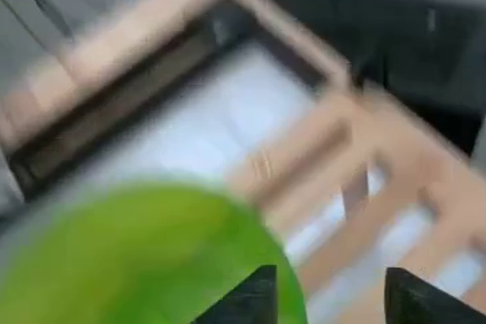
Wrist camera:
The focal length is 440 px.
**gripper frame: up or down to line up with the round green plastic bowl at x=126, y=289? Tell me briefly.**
Shift down.

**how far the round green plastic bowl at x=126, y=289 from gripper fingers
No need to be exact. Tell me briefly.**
Distance is 8cm.

